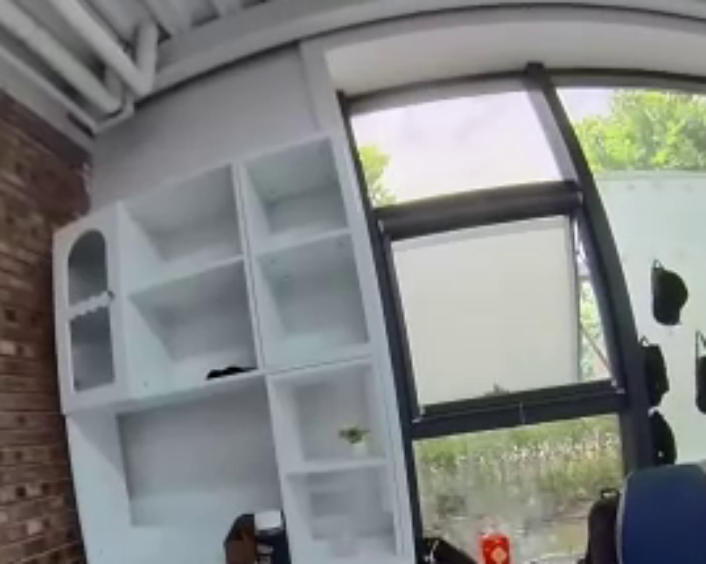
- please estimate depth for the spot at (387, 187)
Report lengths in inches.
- Roughly 72.5in from the viewpoint.
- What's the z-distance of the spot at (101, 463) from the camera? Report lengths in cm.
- It's roughly 104.1cm from the lens.
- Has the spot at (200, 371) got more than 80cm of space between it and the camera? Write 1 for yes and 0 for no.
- 1
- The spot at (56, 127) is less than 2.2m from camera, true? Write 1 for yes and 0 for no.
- 1
